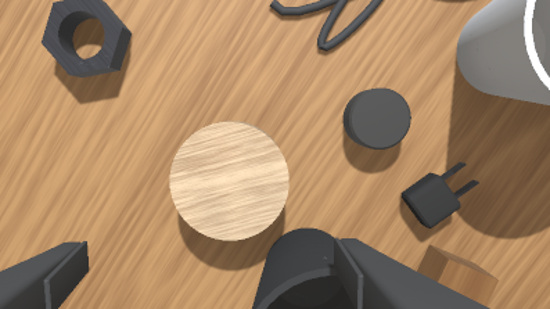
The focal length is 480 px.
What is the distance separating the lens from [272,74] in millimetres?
277

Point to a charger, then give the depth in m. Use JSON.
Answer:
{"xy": [435, 197], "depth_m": 0.270}

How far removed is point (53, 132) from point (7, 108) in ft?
0.097

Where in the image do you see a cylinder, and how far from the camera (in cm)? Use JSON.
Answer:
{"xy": [229, 180], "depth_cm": 24.9}

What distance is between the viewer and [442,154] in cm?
28.5

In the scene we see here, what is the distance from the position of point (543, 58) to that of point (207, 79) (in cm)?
18.8

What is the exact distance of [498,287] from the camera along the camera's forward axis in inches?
11.55

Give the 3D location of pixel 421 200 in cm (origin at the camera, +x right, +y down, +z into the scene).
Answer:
(8.0, 2.5, 27.0)

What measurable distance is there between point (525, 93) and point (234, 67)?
0.480 feet

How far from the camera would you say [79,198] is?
0.279 metres

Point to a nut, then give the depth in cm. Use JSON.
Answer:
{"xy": [65, 31], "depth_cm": 26.0}

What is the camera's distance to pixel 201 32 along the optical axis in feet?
0.898

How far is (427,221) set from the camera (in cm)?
27.1

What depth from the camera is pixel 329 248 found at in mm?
219

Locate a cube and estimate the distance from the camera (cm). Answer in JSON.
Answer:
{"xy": [457, 275], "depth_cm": 26.1}

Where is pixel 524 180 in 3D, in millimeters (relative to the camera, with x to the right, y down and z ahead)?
(144, 15, 288)

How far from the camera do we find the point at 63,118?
0.275m
